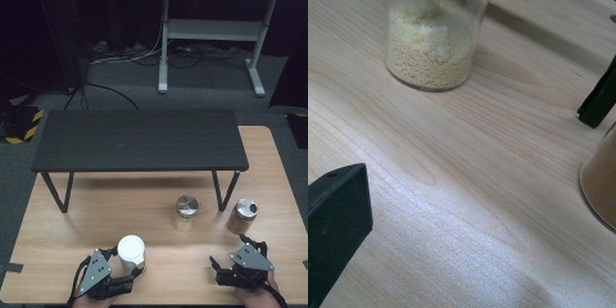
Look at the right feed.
> I need to know: is the yellow-grain jar @ column 432, row 44 over 30cm from the camera? Format: JSON
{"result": false}
> From the camera's point of view, which is nearer: point column 362, row 94 or point column 483, row 36? Format: JSON
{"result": "point column 362, row 94"}
> Out of point column 411, row 259 and point column 411, row 68, which is closer in? Format: JSON
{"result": "point column 411, row 259"}
> Compute the depth of point column 517, row 277 in camera coordinates. (Unit: centimeters) Format: JSON
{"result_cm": 11.3}
